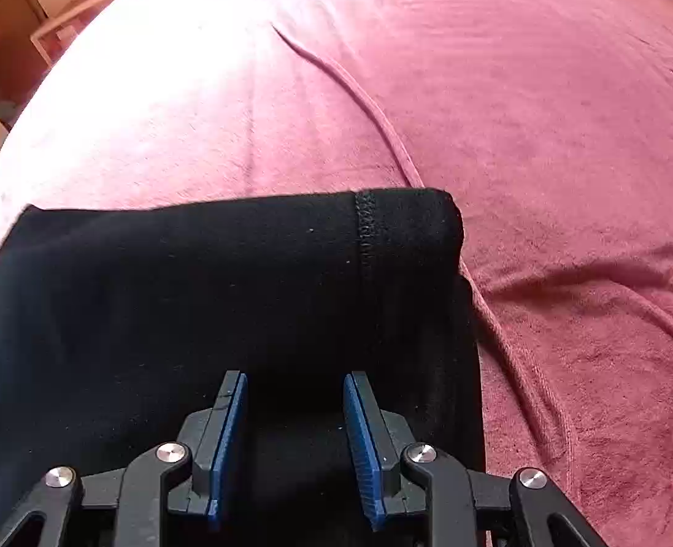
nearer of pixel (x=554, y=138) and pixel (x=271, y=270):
Pixel (x=271, y=270)
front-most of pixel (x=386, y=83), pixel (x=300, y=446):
Pixel (x=300, y=446)
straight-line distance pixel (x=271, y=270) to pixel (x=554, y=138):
24.7 cm
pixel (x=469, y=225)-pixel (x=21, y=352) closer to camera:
Pixel (x=21, y=352)
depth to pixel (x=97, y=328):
14.0 cm
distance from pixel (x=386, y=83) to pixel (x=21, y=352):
32.4 cm
